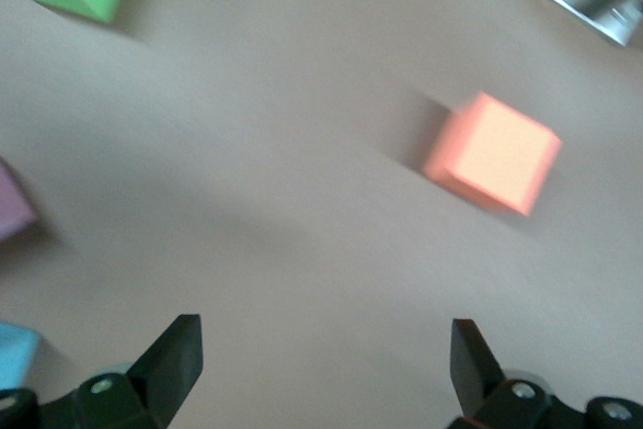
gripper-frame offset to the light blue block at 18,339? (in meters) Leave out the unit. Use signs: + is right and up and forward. [-0.225, -0.061, 0.125]
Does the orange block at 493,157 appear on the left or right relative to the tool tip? right
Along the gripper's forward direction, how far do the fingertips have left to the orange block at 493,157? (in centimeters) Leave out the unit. 12.3
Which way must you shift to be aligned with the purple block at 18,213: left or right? left
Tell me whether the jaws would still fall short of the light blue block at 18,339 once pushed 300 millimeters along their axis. no
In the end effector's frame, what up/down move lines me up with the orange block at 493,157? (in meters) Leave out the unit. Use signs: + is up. 0.066
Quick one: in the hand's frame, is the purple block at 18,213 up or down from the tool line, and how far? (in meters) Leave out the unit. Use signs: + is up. 0.026
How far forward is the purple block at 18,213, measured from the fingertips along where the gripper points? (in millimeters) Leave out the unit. 138
